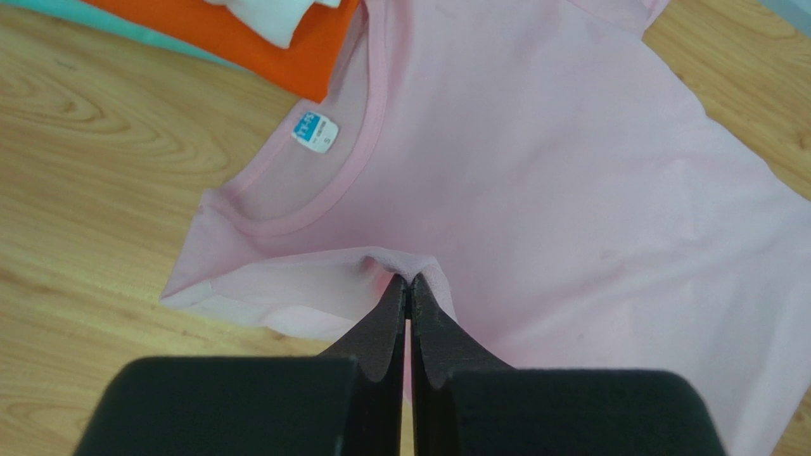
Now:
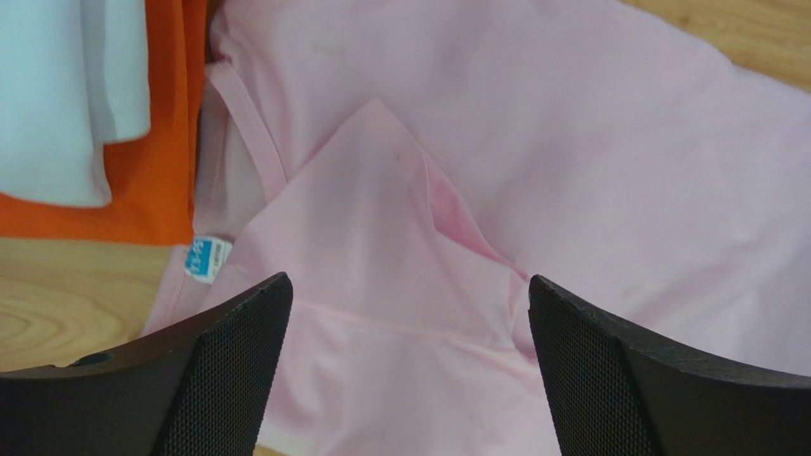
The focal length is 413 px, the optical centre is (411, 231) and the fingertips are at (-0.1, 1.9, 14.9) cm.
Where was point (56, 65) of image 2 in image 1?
out of view
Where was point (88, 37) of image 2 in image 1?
out of view
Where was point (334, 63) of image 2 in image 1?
[447, 21]
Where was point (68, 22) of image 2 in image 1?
out of view
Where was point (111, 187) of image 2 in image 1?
[293, 37]
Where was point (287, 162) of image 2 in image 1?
[393, 81]
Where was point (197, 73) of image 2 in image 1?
out of view
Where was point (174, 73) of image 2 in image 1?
out of view
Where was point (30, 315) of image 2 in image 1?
[162, 130]
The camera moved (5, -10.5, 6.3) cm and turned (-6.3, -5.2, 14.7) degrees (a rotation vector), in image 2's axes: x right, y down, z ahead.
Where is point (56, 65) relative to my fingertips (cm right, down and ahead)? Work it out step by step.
In image 1: out of view, so can't triangulate
Depth ≈ 13.2 cm
Right of the camera ≈ -11.5 cm
Down from the camera ≈ -5.4 cm
From the fingertips = (right, down, depth) − fingertips = (-11.5, -5.4, 13.2) − (-0.1, 1.9, 14.9) = (-11.4, -7.3, -1.7) cm
Between the fingers? no
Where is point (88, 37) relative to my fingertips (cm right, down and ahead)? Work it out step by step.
In image 1: out of view, so can't triangulate
Depth ≈ 14.3 cm
Right of the camera ≈ -11.3 cm
Down from the camera ≈ -6.9 cm
From the fingertips = (right, down, depth) − fingertips = (-11.3, -6.9, 14.3) − (-0.1, 1.9, 14.9) = (-11.2, -8.8, -0.6) cm
Between the fingers? no
